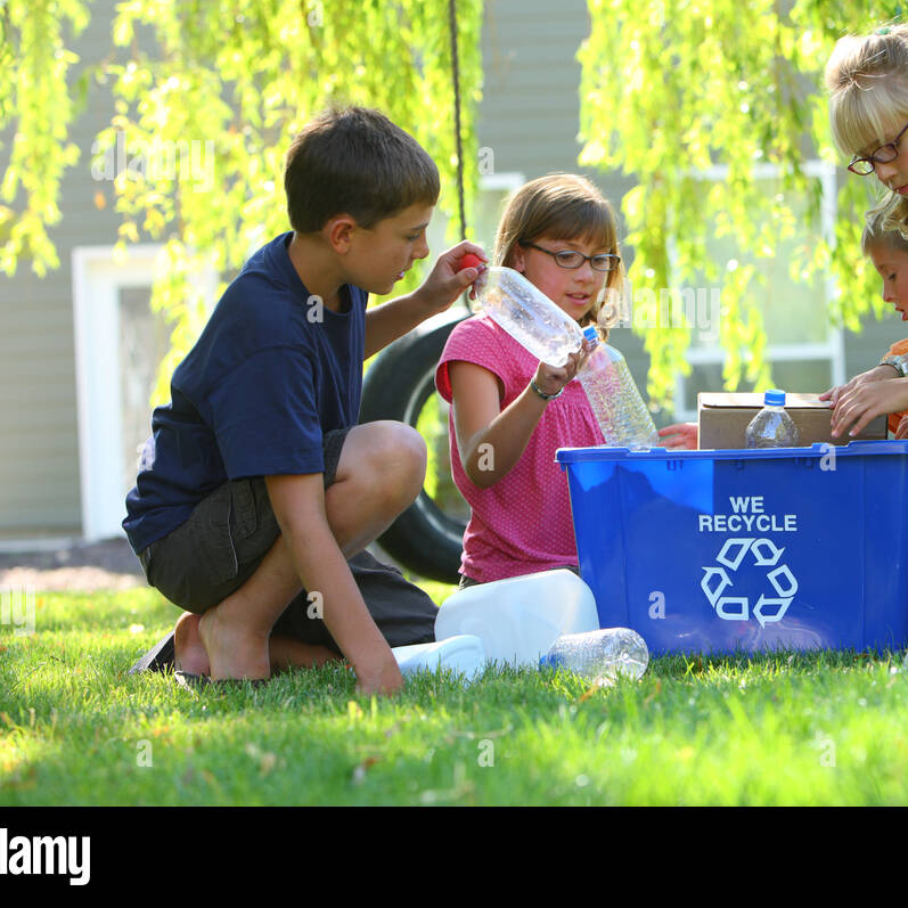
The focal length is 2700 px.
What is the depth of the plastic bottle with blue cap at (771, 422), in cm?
673.8
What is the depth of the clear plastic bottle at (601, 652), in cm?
627.7
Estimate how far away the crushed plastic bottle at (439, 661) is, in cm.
637.5
